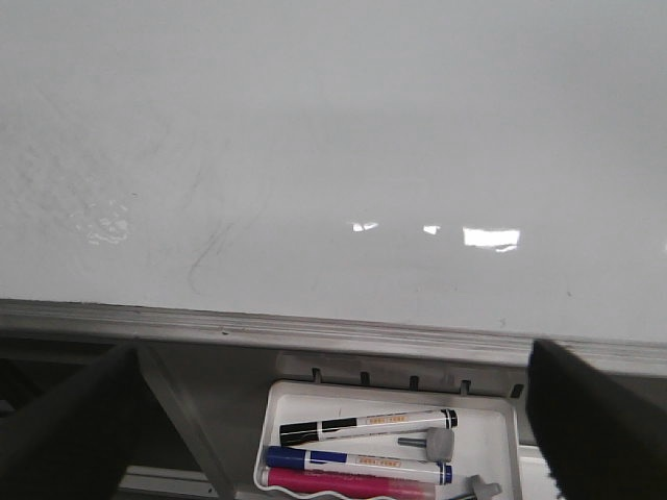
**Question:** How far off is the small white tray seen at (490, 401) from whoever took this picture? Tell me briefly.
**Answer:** Roughly 40.6 cm.

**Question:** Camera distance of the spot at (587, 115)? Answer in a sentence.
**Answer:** Its depth is about 26.6 cm.

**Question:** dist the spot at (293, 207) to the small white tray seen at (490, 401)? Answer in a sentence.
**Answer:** It's about 23.6 cm.

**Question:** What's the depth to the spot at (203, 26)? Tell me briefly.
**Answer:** 28.7 cm, roughly.

